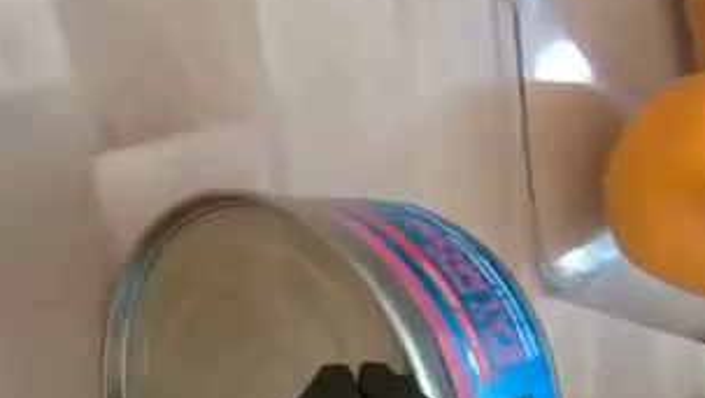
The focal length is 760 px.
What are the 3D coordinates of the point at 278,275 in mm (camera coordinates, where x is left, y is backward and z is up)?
(13, -129, -13)

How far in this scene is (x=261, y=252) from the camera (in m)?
0.131

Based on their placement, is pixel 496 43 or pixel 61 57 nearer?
pixel 61 57

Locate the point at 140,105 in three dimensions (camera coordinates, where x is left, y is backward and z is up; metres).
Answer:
(0.045, -0.158, 0.019)

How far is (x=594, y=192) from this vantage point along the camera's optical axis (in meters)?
0.284

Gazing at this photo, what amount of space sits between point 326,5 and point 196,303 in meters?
0.087

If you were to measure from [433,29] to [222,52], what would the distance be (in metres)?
0.072

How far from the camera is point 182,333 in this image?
0.469 feet

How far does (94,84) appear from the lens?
0.150 meters

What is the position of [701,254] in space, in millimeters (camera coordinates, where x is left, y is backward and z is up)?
(-118, -267, -20)

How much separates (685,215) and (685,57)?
0.090 meters

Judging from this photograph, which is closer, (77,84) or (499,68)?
(77,84)

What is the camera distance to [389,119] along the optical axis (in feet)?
0.685

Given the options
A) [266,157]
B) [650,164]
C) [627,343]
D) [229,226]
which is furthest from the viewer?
[627,343]

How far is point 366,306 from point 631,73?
214 millimetres

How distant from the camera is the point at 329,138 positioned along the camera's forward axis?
7.64 inches

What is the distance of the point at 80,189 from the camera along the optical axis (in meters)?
0.149

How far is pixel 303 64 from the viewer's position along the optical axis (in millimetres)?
187

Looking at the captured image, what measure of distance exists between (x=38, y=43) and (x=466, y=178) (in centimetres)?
13.2

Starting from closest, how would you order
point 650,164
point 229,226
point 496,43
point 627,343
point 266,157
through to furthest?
point 229,226, point 266,157, point 496,43, point 650,164, point 627,343

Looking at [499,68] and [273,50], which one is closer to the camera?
[273,50]

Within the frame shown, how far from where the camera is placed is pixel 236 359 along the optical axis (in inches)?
5.28

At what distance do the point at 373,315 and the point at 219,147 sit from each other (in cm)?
7.1
